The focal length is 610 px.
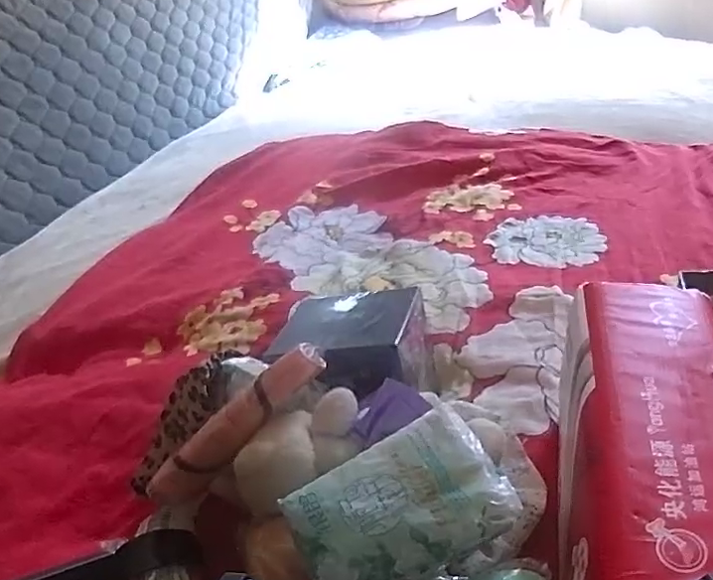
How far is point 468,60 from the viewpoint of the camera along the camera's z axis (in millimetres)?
1356

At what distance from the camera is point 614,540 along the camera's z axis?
0.500 ft

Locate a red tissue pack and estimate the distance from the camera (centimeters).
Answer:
(653, 481), 16.7 centimeters

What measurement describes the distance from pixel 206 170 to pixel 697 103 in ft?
2.583

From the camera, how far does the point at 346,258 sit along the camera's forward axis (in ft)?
1.791

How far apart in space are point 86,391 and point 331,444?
242 mm

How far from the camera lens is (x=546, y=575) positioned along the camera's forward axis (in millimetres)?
208

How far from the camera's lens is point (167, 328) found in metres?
0.493

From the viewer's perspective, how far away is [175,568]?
246mm

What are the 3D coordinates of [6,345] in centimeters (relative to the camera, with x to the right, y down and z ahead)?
(-34.0, 3.4, 52.2)

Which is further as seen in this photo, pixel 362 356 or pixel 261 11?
pixel 261 11

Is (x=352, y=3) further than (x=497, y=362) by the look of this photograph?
Yes

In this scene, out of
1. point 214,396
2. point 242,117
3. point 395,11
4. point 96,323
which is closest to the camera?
point 214,396

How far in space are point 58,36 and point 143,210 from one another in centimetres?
40.5

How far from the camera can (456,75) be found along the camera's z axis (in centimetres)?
119.5

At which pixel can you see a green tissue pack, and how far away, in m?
[395,506], 0.200 m

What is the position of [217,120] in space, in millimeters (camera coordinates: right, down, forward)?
(-278, -336, 1157)

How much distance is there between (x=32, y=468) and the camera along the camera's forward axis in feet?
1.175

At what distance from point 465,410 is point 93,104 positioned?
0.909 meters
